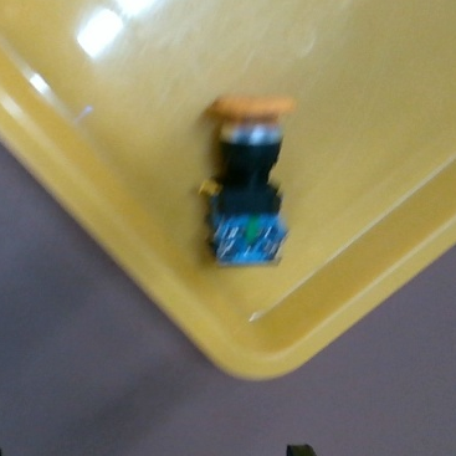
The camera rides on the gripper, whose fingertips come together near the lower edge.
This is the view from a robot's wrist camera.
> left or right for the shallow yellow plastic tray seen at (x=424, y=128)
Right
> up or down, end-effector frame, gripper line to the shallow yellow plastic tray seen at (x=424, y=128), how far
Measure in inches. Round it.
Up 5 inches
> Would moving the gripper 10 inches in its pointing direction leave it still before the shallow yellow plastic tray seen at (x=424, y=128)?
Nope
